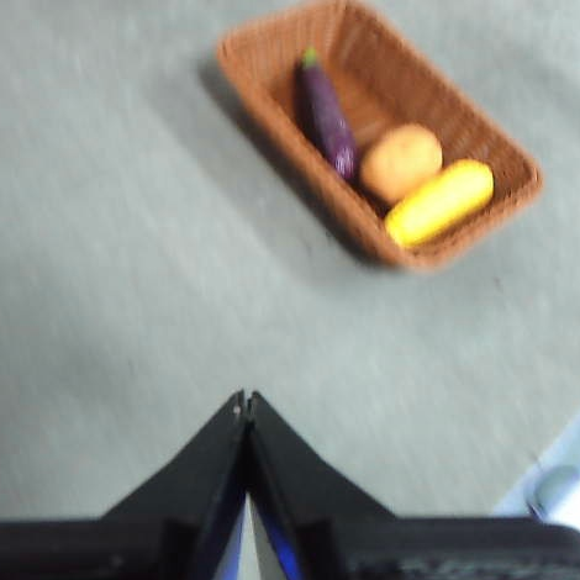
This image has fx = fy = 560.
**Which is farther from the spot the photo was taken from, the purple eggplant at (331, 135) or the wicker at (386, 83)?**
The wicker.

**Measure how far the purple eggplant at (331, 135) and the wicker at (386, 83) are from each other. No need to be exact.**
The distance is about 5 inches.

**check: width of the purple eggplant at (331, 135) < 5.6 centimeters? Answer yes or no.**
Yes.

